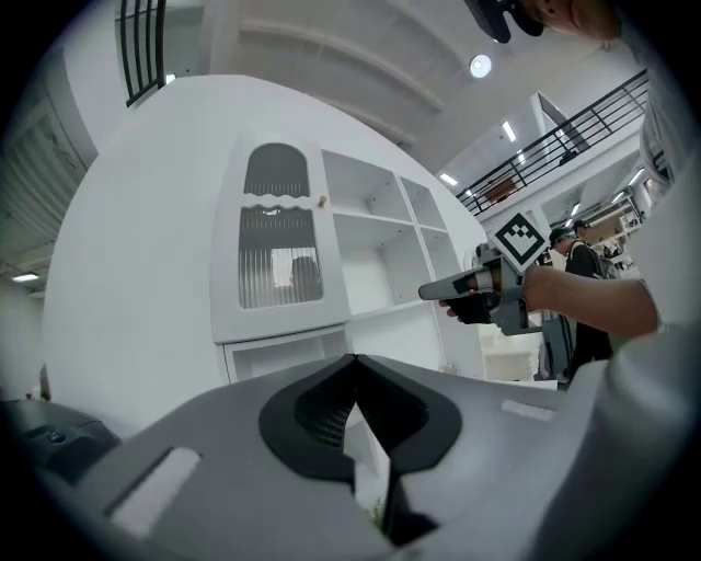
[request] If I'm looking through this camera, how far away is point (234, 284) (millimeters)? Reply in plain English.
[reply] From where the picture was taken, point (234, 284) is about 291 millimetres away.
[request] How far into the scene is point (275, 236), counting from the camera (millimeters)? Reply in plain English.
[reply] Point (275, 236) sits 360 millimetres from the camera.
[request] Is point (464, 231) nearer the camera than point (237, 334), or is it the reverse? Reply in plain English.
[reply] Of point (464, 231) and point (237, 334), the lower depth value goes to point (237, 334).
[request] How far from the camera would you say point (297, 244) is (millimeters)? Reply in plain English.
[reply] Seen from the camera, point (297, 244) lies at a depth of 379 millimetres.
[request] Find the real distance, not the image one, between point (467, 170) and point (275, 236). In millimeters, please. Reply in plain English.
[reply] The real-world distance between point (467, 170) and point (275, 236) is approximately 5844 millimetres.
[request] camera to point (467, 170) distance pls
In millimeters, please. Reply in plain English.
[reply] Looking through the camera, point (467, 170) is about 3807 millimetres away.
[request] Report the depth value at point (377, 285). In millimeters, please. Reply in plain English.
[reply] The camera sees point (377, 285) at a depth of 776 millimetres.
